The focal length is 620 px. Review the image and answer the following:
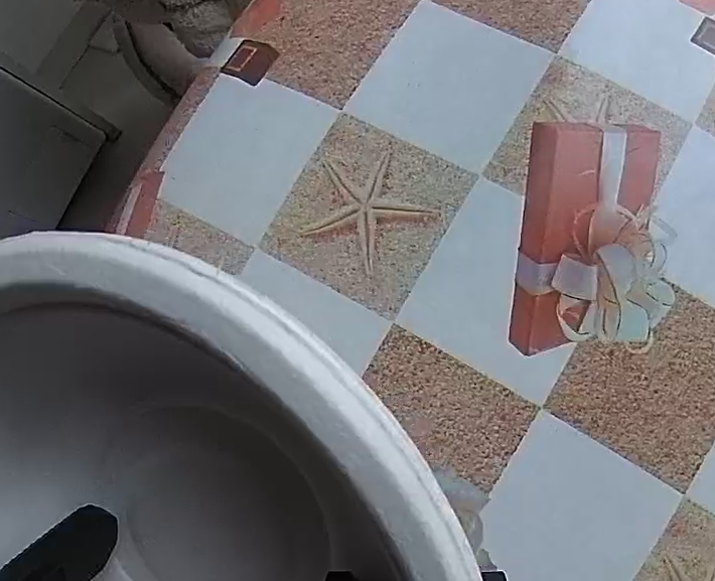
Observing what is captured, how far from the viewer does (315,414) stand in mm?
73

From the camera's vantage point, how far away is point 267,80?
0.264 metres

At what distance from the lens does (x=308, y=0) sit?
269 millimetres

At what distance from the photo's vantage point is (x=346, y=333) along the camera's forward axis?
0.239m

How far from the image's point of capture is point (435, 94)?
25.0cm

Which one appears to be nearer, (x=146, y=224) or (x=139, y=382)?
(x=139, y=382)

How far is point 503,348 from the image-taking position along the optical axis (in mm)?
224

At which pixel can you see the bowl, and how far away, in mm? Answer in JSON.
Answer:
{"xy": [129, 448], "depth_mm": 132}

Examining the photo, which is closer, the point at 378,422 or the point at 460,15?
the point at 378,422

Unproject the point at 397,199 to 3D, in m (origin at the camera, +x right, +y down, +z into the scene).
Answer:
(0.015, -0.036, 0.245)

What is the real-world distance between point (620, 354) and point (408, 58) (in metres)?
0.150

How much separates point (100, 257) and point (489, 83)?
20.5 cm

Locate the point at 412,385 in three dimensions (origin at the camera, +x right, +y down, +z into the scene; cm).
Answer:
(2.0, 3.5, 22.9)

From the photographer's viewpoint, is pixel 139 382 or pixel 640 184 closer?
pixel 139 382

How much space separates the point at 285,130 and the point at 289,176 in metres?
0.022

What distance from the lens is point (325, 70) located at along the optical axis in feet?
0.853

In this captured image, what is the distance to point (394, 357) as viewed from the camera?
0.233 meters

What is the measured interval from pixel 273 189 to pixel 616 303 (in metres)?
0.143
